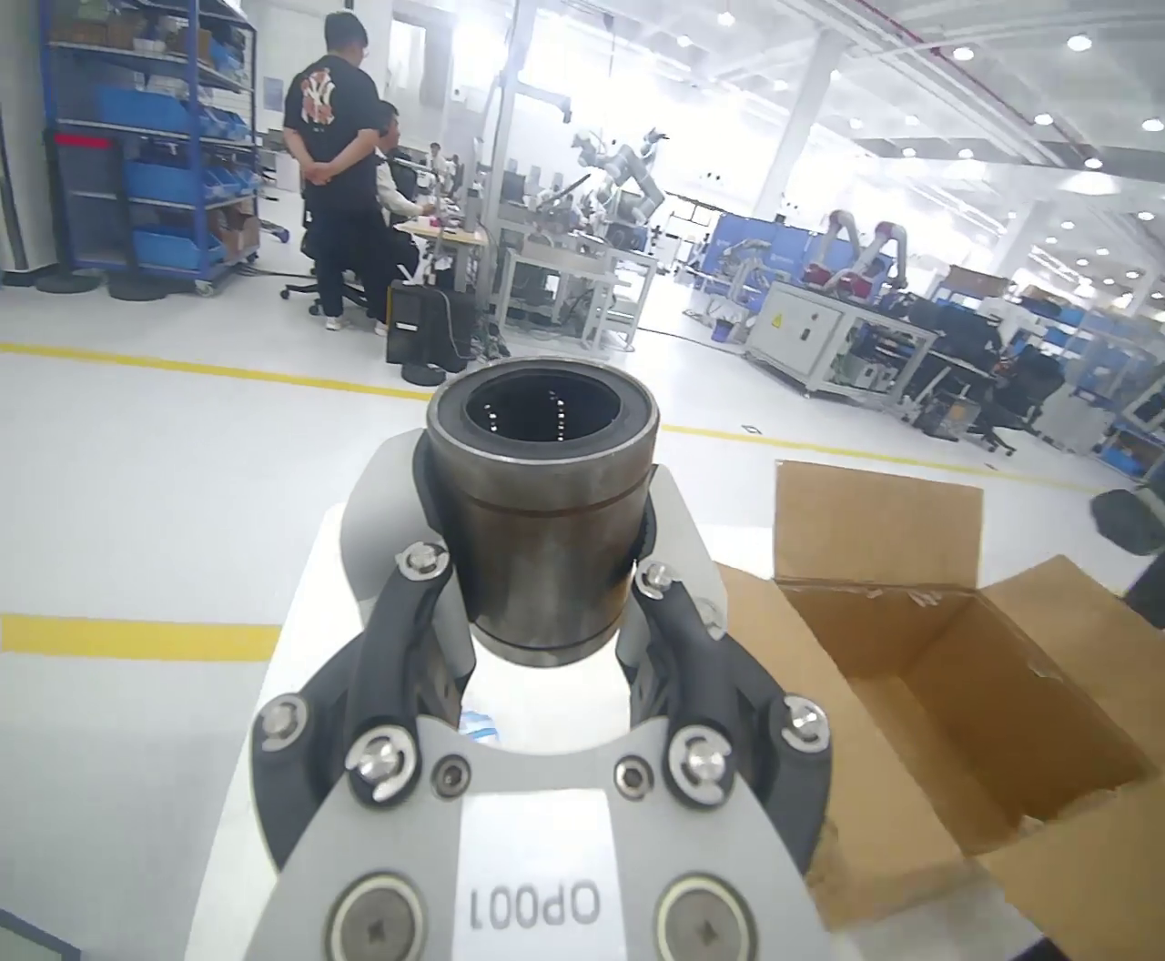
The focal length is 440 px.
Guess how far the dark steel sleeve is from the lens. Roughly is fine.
88 millimetres

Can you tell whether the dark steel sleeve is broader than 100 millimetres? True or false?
false

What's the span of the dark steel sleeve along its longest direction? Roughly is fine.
80 millimetres

